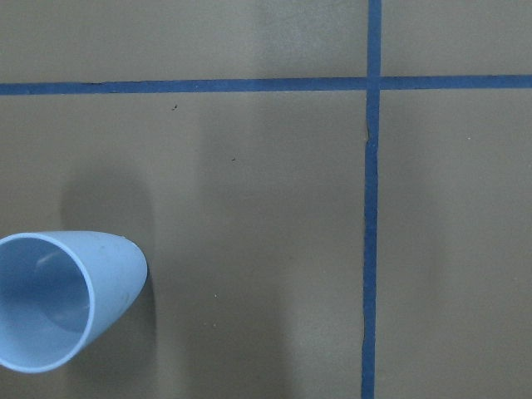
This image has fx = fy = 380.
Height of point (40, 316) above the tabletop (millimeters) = 55
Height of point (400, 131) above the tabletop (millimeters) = 0
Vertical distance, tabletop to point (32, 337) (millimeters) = 73
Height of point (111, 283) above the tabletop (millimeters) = 79
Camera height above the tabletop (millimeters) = 306
